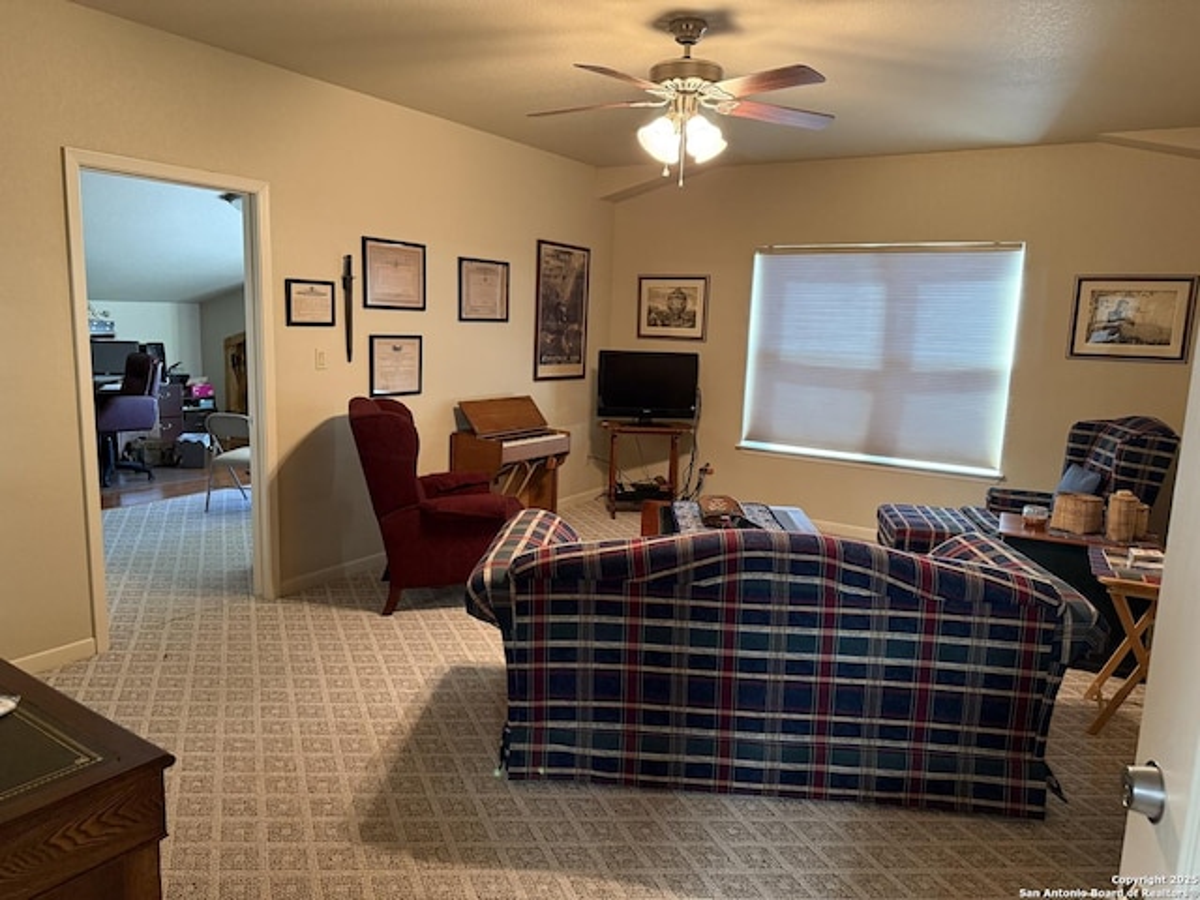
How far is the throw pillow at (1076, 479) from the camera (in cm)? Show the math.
Edges: (1060, 480), (1102, 480)
Real span ≈ 22.0 cm
Apparent span = 1102 - 1060 = 42 px
Focal length ≈ 790 px
Distance from the camera = focal length * real span / apparent span = 790 * 22.0 / 42 = 413.8 cm
